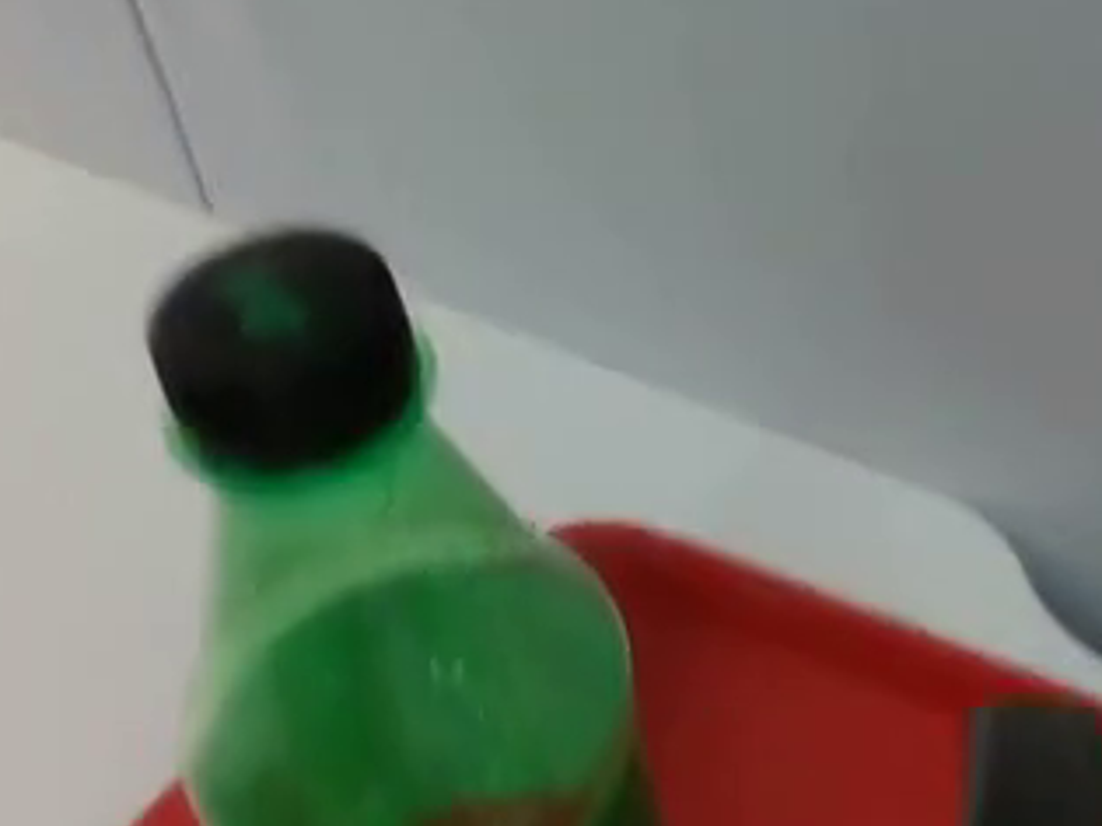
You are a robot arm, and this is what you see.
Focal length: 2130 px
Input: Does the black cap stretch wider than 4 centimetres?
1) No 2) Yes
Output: 1
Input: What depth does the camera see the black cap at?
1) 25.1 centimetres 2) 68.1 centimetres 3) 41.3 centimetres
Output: 1
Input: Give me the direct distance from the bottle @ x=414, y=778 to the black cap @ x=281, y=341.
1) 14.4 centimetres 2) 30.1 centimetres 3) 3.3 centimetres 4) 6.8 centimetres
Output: 4
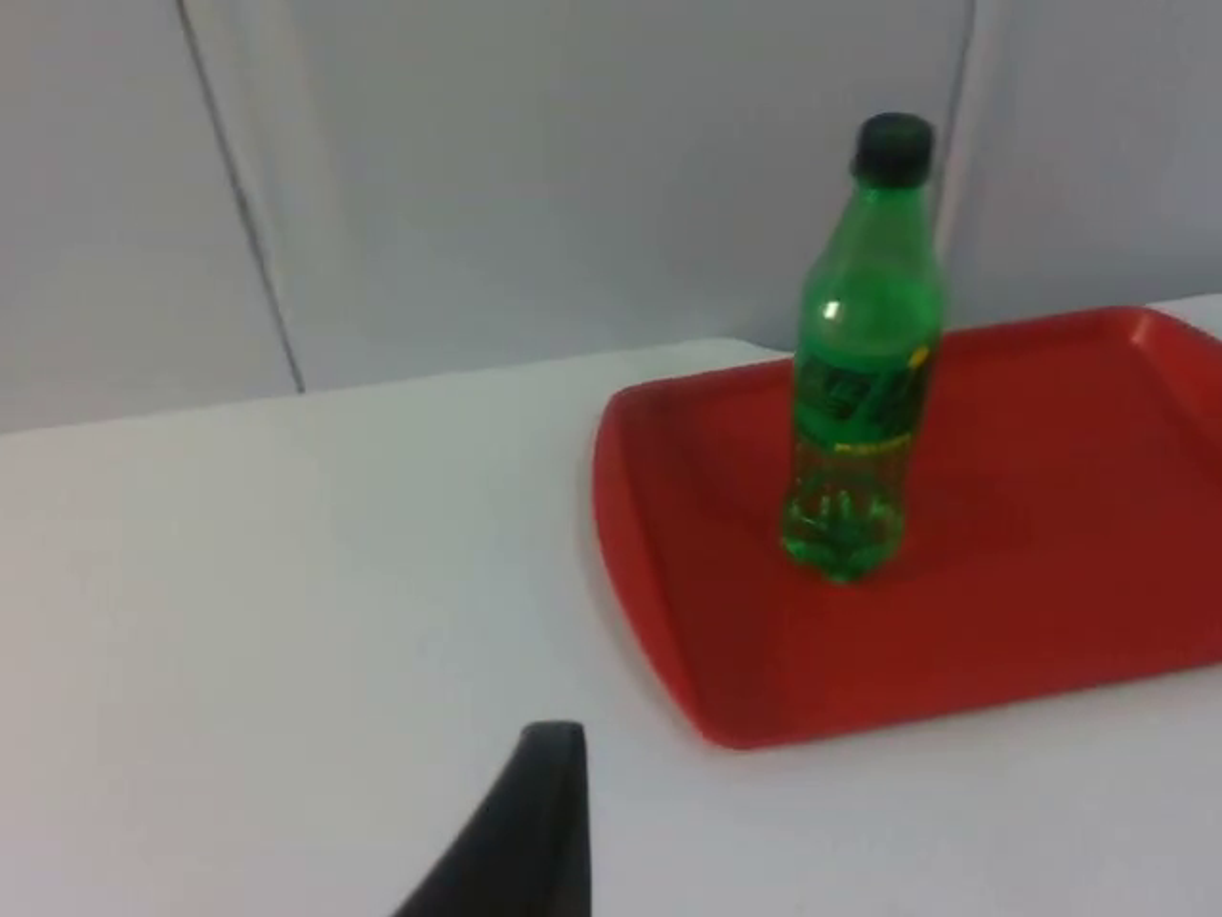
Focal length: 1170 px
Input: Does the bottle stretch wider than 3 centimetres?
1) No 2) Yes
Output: 2
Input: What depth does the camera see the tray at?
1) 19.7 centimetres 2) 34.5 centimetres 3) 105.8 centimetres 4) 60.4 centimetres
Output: 4
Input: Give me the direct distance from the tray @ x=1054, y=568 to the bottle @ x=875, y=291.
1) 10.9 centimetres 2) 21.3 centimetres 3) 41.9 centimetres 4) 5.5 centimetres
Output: 2
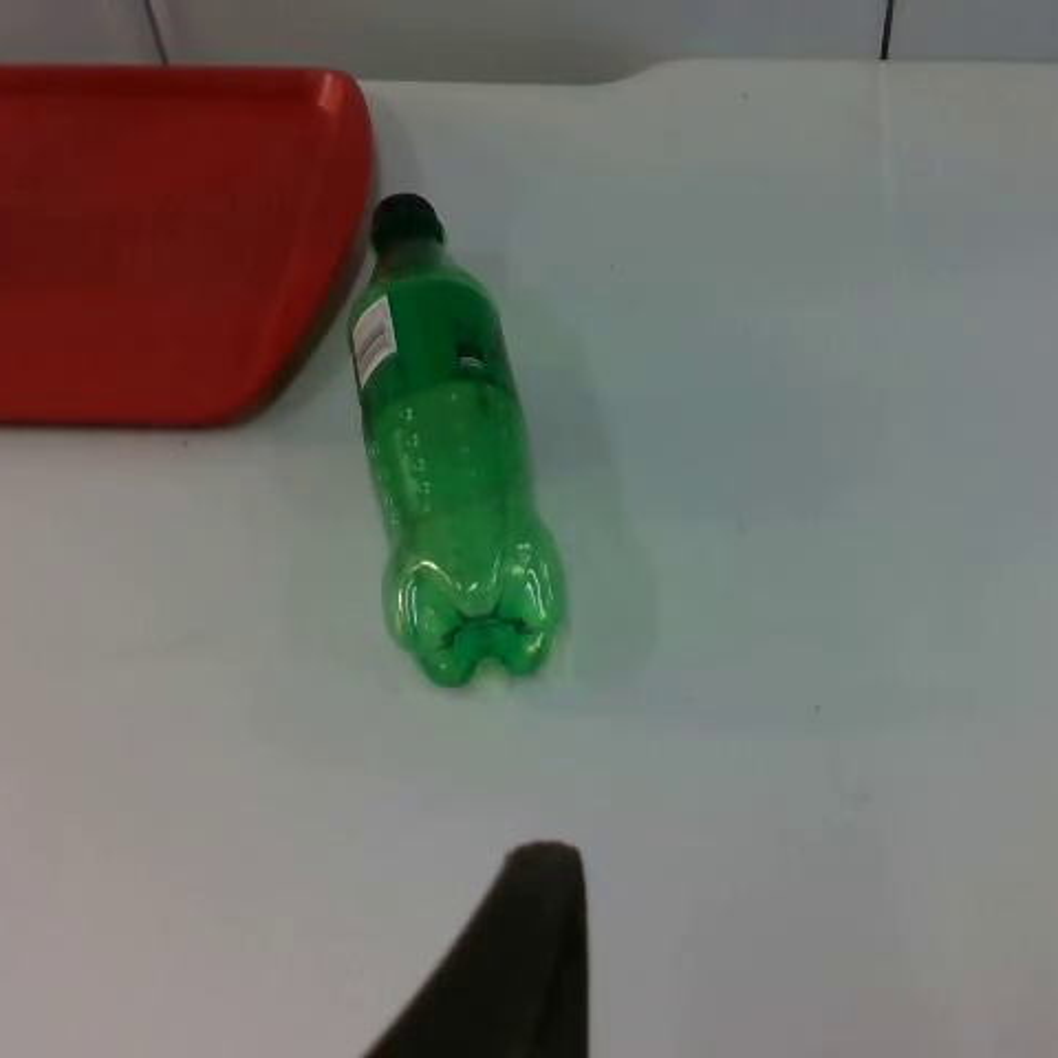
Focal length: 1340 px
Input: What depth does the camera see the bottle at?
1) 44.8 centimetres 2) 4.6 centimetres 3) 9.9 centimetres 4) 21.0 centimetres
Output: 1
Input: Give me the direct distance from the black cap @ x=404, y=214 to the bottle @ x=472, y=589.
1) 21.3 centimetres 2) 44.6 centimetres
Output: 1
